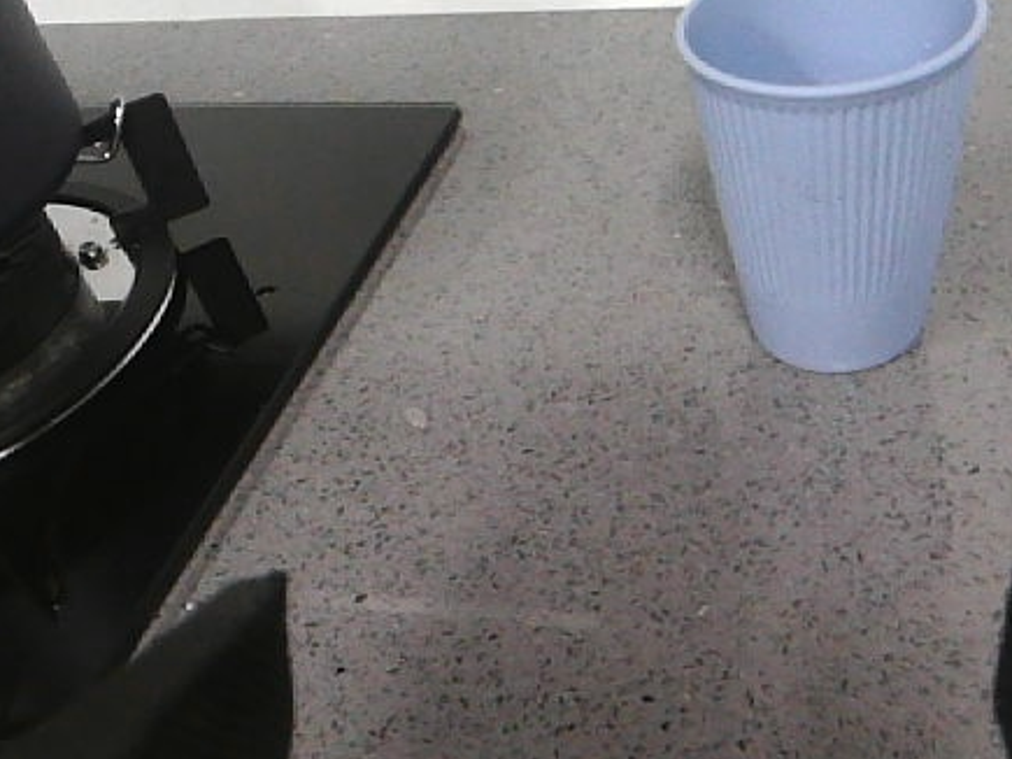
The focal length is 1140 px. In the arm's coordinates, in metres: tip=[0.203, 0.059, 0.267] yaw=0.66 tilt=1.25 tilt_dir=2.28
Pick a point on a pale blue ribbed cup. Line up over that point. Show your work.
Pale blue ribbed cup: pixel (829, 59)
Where the gripper would land: below the picture
Error right in the picture: about 0.048 m
Error up in the picture: about 0.250 m
Picture right, in the arm's axes = (cos(yaw), sin(yaw)) = (cos(0.66), sin(0.66)) = (0.790, 0.613)
Picture up, in the arm's axes = (-sin(yaw), cos(yaw)) = (-0.613, 0.790)
Move = error right * picture right + error up * picture up = 0.048 * (0.790, 0.613) + 0.250 * (-0.613, 0.790) = (-0.115, 0.227) m
Goal = tip + move = (0.203, 0.059) + (-0.115, 0.227) = (0.088, 0.286) m
Distance to move = sqrt((-0.115)^2 + 0.227^2) = 0.254 m
Lined up to begin with (within 0.02 m)? 0.254 >= 0.02, so no
